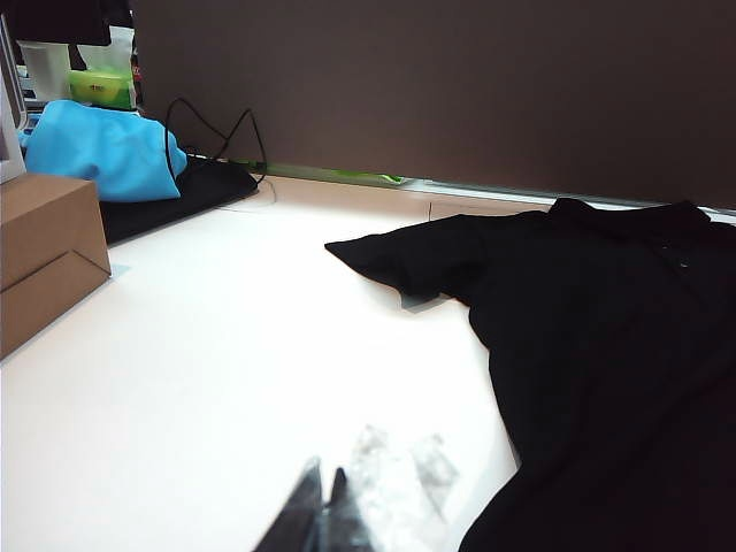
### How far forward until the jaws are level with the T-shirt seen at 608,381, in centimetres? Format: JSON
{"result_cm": 22.0}

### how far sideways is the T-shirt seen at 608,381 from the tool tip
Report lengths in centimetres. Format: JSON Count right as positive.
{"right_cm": 16.7}

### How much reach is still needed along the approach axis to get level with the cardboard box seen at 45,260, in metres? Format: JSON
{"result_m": 0.280}

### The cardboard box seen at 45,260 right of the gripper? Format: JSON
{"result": false}

